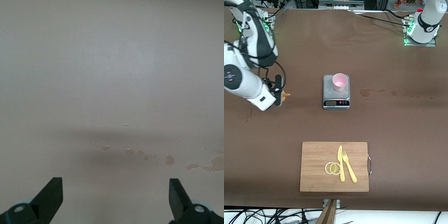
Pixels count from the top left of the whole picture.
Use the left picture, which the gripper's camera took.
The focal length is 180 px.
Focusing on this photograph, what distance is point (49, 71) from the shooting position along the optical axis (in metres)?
0.56

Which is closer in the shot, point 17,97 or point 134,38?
point 134,38

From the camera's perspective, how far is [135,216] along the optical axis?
0.60 metres

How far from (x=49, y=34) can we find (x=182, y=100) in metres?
0.44

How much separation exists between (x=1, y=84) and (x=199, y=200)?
29.01 inches

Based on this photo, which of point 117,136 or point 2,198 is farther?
point 2,198

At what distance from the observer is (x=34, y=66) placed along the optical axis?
22.14 inches

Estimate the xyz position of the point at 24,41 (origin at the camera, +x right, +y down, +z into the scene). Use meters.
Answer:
(-0.257, -0.207, 0.555)

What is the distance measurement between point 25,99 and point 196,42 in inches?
21.52

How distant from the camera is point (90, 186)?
59.6 cm

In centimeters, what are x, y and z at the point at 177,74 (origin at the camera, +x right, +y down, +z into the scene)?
(20.1, -11.3, 53.8)

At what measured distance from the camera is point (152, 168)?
1.892ft

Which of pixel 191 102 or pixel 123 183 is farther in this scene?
pixel 123 183

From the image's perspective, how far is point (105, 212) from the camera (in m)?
0.60

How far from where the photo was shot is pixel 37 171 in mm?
601

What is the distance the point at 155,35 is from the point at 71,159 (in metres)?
0.46

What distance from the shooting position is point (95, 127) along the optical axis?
0.57 m

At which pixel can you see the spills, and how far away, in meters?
[218,164], 0.561 meters
